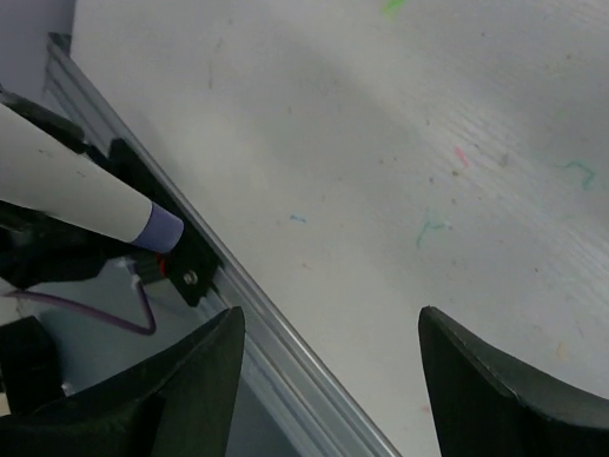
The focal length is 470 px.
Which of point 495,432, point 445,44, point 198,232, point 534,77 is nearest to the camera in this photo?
point 495,432

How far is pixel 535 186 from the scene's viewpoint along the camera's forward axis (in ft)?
0.738

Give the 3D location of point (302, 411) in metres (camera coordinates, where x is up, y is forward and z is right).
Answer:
(-0.153, 0.392, -0.002)

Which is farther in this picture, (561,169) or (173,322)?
(173,322)

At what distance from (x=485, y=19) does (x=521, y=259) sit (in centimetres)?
12.5

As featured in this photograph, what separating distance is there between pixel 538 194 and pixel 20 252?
357 mm

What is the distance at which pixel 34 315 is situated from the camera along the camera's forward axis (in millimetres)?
814

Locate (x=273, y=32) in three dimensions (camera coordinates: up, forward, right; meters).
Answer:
(0.140, 0.329, -0.022)

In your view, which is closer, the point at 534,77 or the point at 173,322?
the point at 534,77

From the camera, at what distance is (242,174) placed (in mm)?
389

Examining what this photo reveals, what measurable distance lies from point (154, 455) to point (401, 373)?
26.1cm

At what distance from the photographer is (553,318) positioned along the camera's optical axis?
23.3 cm

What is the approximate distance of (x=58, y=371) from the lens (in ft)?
2.502

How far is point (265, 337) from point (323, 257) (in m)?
0.110

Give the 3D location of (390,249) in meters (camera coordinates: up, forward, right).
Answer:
(-0.013, 0.297, 0.056)

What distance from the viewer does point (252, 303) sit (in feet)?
1.348

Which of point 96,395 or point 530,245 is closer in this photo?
point 96,395

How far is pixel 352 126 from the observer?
298 millimetres

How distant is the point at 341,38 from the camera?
0.290 m

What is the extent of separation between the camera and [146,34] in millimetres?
446

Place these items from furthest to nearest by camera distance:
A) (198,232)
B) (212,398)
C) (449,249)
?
(198,232) → (449,249) → (212,398)

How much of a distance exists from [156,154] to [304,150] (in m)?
0.212

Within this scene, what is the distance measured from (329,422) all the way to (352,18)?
0.977ft
